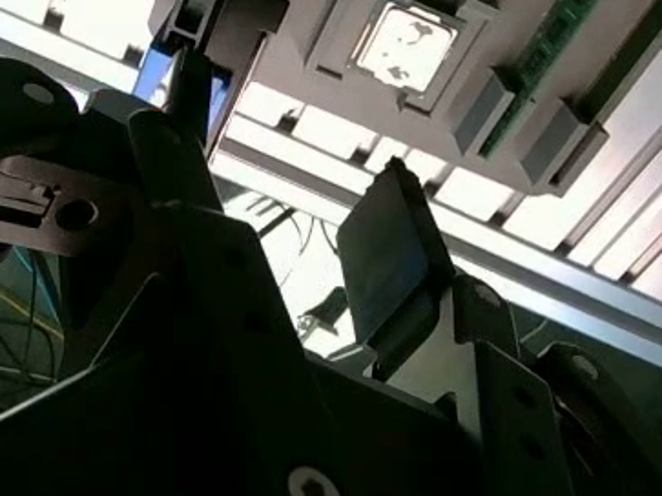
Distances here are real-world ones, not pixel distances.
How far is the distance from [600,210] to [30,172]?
33.6cm

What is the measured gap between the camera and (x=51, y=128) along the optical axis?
0.096 m

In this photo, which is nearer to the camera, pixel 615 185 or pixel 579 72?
pixel 579 72

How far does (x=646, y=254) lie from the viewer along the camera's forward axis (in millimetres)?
399

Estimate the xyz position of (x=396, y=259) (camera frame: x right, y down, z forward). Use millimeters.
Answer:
(12, 2, 142)

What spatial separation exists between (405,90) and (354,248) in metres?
0.176

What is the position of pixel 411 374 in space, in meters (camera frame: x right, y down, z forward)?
(0.013, 0.020, 0.122)

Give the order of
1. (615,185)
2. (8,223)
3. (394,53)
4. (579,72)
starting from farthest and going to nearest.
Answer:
(615,185) > (579,72) > (394,53) > (8,223)

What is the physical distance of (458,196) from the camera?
1.225ft

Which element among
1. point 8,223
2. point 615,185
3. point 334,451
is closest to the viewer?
point 334,451

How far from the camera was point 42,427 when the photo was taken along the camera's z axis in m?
0.068

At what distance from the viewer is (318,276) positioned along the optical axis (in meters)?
1.465

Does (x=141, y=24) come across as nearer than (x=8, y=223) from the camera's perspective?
No

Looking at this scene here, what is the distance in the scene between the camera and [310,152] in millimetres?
356

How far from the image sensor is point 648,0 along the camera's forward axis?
0.311m

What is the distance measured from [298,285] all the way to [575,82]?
1.165m

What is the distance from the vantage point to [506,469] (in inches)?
3.37

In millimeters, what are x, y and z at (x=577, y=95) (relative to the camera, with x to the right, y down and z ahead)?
(109, -69, 335)

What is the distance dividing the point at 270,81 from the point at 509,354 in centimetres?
23.5

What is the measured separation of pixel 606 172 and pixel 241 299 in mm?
323

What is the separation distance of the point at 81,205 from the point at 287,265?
1.342 metres

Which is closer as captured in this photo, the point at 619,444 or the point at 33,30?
the point at 619,444

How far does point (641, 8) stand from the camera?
12.31 inches
